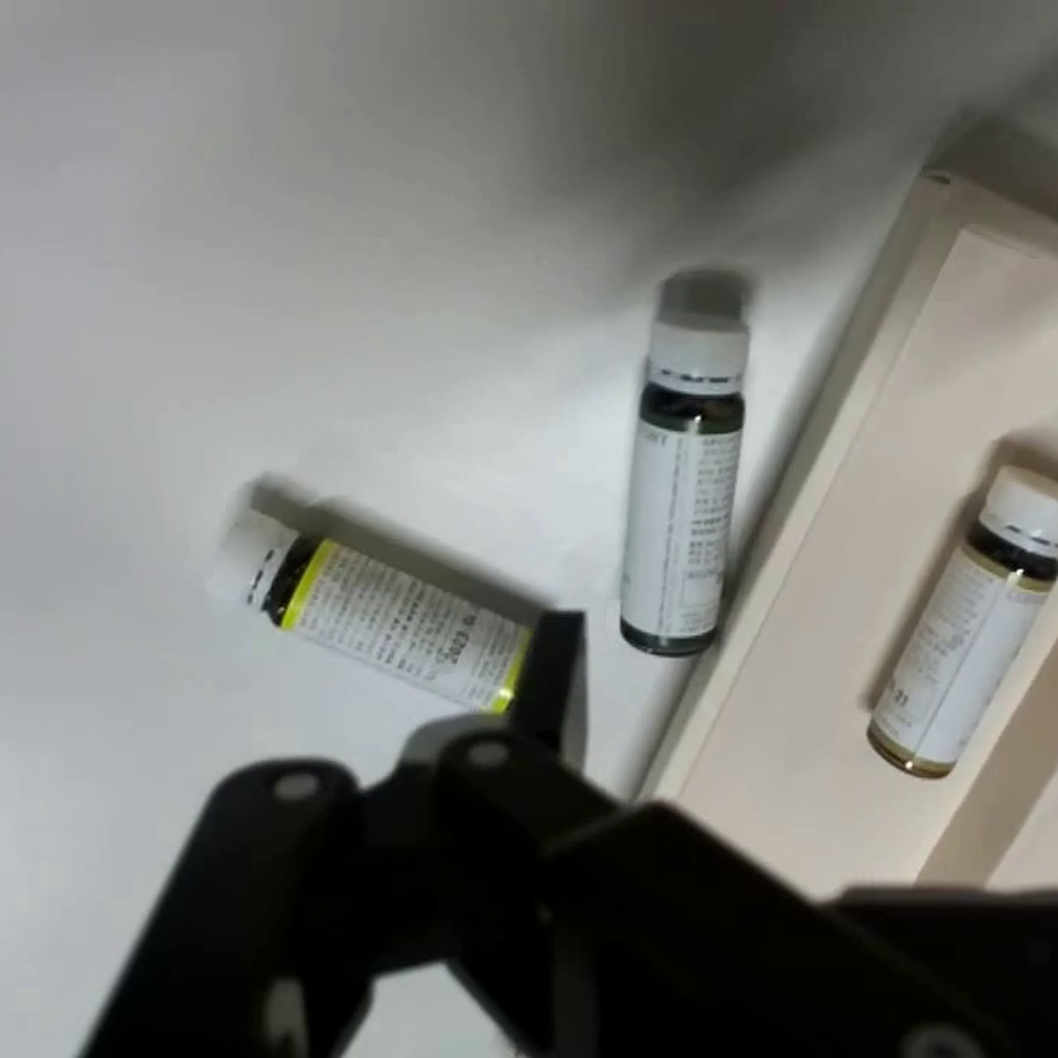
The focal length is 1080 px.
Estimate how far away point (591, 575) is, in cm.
27.1
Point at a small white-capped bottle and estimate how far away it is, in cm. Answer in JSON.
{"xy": [967, 641], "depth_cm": 25.5}
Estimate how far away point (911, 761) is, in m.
0.268
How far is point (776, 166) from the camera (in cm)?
23.5
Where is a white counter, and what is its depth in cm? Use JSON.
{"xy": [100, 324], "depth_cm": 24.4}
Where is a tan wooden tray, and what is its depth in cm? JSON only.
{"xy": [820, 822], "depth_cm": 30.1}
